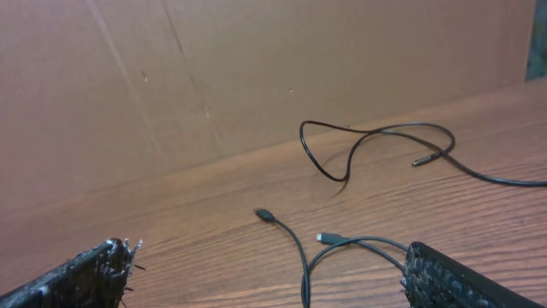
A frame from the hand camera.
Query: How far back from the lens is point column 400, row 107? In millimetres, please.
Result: Depth: 601 mm.
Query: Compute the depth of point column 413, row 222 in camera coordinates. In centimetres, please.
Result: That's 32.4 cm.
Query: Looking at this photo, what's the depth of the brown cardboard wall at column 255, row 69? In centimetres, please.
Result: Roughly 57.7 cm.
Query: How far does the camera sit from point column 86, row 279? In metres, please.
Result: I'd say 0.070 m.
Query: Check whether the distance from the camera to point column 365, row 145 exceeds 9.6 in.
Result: yes
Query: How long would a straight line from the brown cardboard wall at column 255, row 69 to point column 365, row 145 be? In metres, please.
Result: That's roughly 0.268 m.
